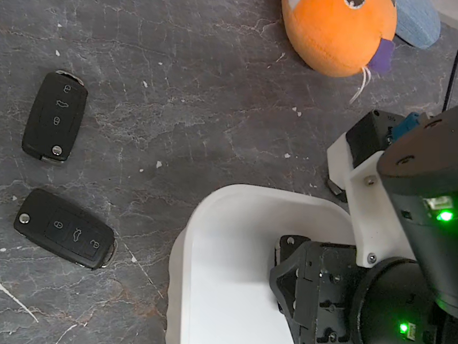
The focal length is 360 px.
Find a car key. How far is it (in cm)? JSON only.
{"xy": [59, 226], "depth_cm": 24.5}
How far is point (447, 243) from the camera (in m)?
0.121
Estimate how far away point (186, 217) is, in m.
0.302
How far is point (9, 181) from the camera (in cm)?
25.5
